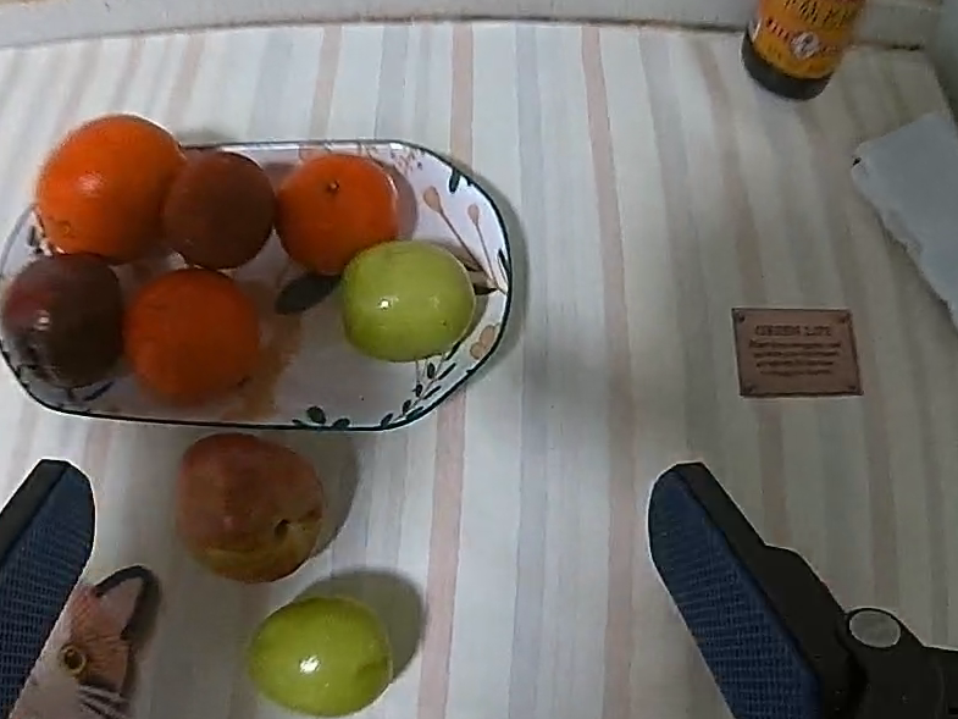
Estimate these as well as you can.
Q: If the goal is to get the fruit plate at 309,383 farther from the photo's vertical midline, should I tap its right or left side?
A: right
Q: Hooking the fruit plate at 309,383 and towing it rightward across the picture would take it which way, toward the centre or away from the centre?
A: toward the centre
